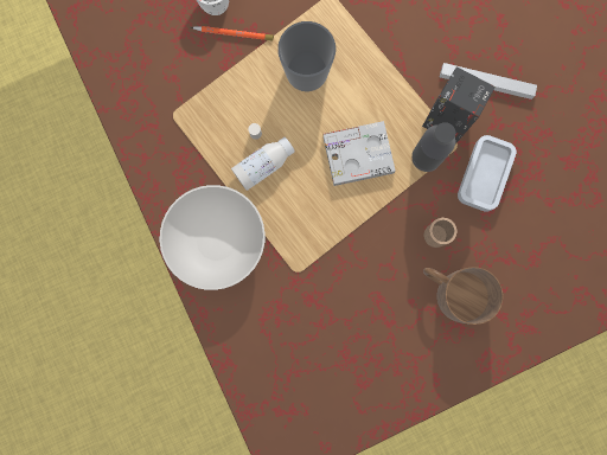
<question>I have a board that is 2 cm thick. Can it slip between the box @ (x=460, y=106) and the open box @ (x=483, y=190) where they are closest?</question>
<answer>Yep.</answer>
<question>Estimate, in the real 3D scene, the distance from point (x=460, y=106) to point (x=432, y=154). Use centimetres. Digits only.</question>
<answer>8</answer>
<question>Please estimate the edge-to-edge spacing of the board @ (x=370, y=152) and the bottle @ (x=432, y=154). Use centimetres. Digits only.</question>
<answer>3</answer>
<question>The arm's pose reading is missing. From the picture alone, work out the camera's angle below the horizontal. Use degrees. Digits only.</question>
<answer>83</answer>
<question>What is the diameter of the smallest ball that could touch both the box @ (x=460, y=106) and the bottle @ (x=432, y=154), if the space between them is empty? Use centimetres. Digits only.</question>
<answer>2</answer>
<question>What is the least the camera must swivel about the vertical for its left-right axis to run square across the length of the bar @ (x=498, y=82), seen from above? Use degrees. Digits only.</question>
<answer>72</answer>
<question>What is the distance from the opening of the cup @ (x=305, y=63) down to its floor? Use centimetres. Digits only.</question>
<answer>9</answer>
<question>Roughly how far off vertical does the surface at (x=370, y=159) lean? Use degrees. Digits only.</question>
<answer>90</answer>
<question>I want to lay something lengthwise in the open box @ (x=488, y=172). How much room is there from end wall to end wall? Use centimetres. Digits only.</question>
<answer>10</answer>
